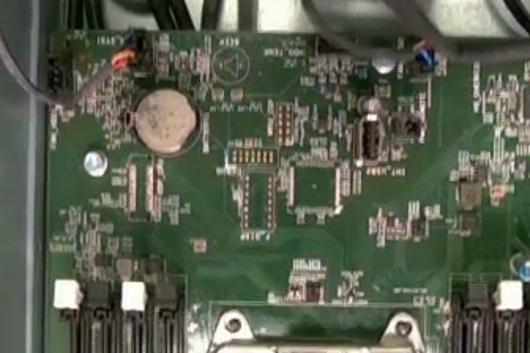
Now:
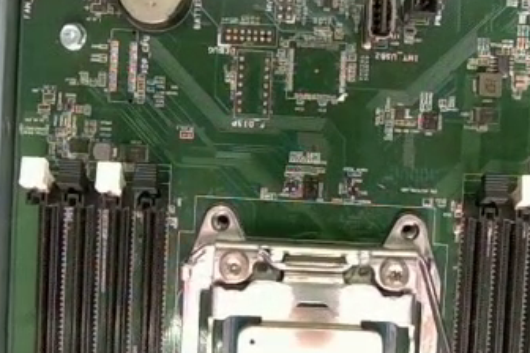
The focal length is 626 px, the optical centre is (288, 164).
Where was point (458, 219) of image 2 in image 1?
[446, 315]
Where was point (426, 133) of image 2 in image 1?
[415, 239]
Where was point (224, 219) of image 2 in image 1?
[236, 323]
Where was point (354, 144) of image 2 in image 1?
[350, 251]
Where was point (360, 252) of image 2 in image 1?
[359, 349]
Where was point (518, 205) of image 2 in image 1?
[498, 307]
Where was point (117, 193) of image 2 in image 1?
[141, 309]
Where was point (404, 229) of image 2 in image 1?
[398, 325]
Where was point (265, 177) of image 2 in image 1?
[272, 283]
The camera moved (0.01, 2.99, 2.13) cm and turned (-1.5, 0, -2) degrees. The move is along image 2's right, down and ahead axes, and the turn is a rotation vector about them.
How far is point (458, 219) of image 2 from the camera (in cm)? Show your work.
Same point in image 1: (446, 315)
Lens distortion: small
Corrected for the turn = (446, 315) rotated by (1.5, 0, 2) degrees = (440, 303)
Disparity in y = 303 - 219 = 84 px
Pixels from centre = 303 - 164 = 139 px
Depth = (focal length · move down - pixels from centre · move ahead) / disparity = (626 · 2.99 - 139 · 2.13) / 84 = (1871.74 - 296.07) / 84 = 1575.67 / 84 = 18.8 cm
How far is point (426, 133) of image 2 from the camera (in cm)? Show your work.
Same point in image 1: (415, 239)
Lens distortion: small
Corrected for the turn = (415, 239) rotated by (1.5, 0, 2) degrees = (412, 227)
Disparity in y = 227 - 133 = 94 px
Pixels from centre = 227 - 164 = 63 px
Depth = (focal length · move down - pixels from centre · move ahead) / disparity = (626 · 2.99 - 63 · 2.13) / 94 = (1871.74 - 134.19) / 94 = 1737.55 / 94 = 18.5 cm
